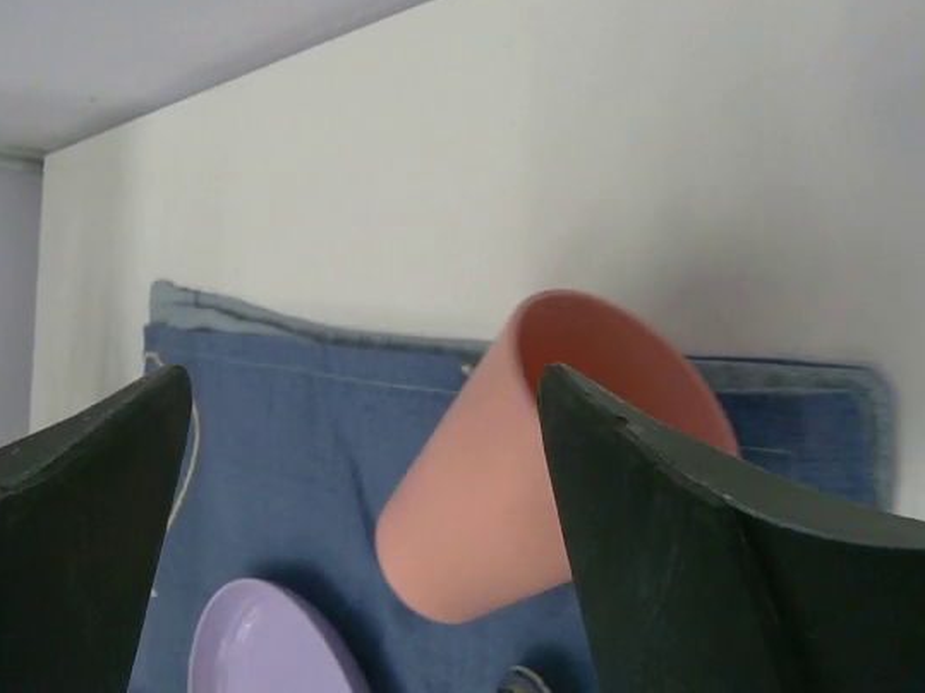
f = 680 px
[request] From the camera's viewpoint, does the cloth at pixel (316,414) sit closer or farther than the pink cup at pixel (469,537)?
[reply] farther
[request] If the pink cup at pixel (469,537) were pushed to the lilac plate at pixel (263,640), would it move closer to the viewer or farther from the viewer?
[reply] farther
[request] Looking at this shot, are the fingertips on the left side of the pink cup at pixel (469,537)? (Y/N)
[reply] Y
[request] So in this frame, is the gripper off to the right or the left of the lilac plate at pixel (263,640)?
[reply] right
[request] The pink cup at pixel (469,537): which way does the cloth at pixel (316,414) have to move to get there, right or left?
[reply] right
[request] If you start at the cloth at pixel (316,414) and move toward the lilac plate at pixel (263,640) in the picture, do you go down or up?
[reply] down
